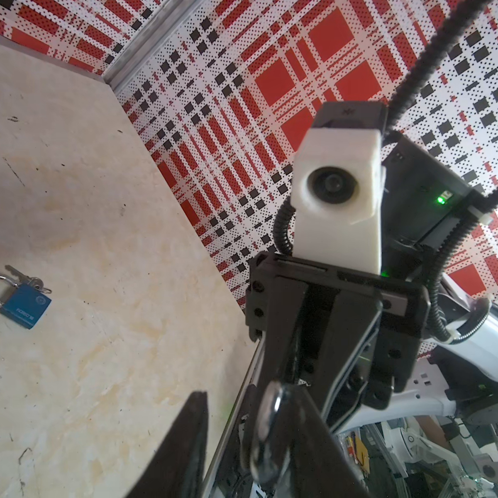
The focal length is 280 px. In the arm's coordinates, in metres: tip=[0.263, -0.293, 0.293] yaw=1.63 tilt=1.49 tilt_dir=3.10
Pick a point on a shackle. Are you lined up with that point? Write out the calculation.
Shackle: pixel (269, 430)
Where the gripper would land, going straight down: (245, 408)
Gap right in the image ≈ 0.002 m
Gap up in the image ≈ -0.008 m
Image right, in the arm's axes = (cos(yaw), sin(yaw)) = (cos(1.63), sin(1.63)) = (-0.059, 0.998)
Image up, in the arm's axes = (-sin(yaw), cos(yaw)) = (-0.998, -0.059)
Move = gap right · image right + gap up · image up = 0.002 · (-0.059, 0.998) + (-0.008) · (-0.998, -0.059) = (0.008, 0.002) m
New position = tip + move = (0.263, -0.293) + (0.008, 0.002) = (0.271, -0.291) m
Distance to move = √(0.008² + 0.002²) = 0.008 m
Lined up (within 0.02 m)? 0.008 < 0.02, so yes
